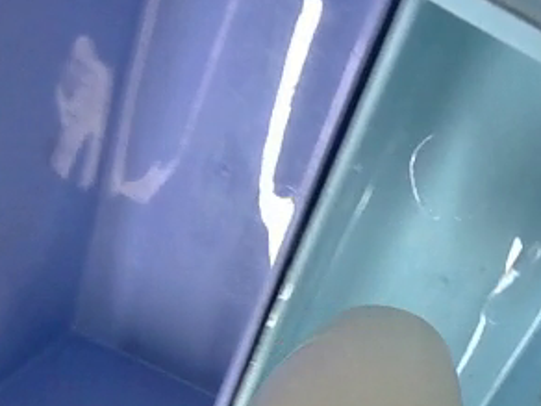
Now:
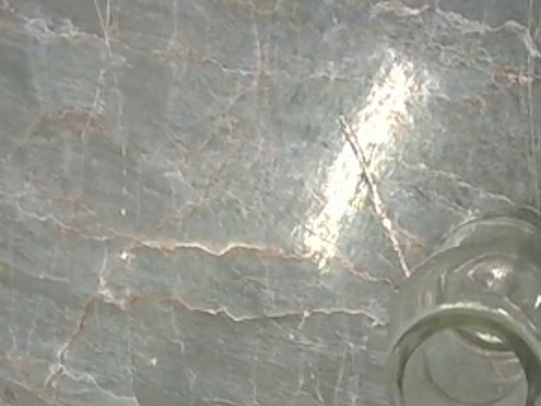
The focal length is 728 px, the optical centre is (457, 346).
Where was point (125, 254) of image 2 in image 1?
out of view
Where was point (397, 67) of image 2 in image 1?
out of view
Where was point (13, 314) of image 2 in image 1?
out of view
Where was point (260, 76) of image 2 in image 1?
out of view
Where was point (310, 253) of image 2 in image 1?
out of view
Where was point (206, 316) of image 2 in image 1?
out of view
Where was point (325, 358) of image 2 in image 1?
out of view
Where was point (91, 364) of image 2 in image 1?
out of view
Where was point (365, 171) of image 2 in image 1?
out of view
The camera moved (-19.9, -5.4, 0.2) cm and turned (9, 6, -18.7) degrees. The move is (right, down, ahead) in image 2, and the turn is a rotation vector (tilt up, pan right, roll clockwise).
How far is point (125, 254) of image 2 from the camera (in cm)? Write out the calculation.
Same point in image 1: out of view, so can't triangulate
Depth ≈ 23.7 cm
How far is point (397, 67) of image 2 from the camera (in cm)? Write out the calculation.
Same point in image 1: out of view, so can't triangulate
Depth ≈ 20.6 cm
